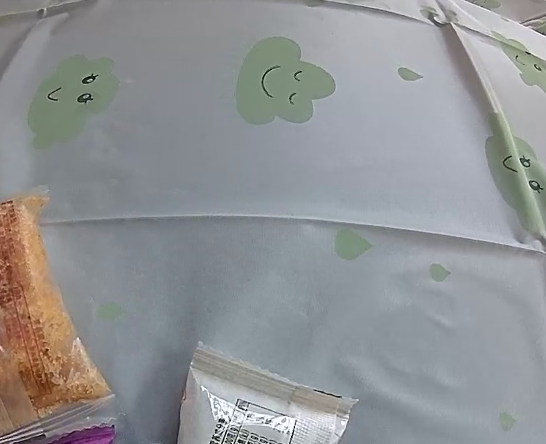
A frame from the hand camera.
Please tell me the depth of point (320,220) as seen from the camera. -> Roughly 0.156 metres.
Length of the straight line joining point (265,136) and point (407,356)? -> 0.102 metres or so.
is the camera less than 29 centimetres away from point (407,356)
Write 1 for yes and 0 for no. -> 1
